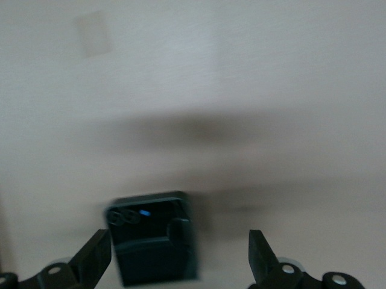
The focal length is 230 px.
The squarish black folded phone @ (153, 240): lateral and vertical shift needed to align the TCP? Tell me briefly. 2.3 centimeters to the left and 1.5 centimeters down should do it.
How far to go forward till I'm level with the squarish black folded phone @ (153, 240)? Tell me briefly. Approximately 2.1 centimeters.
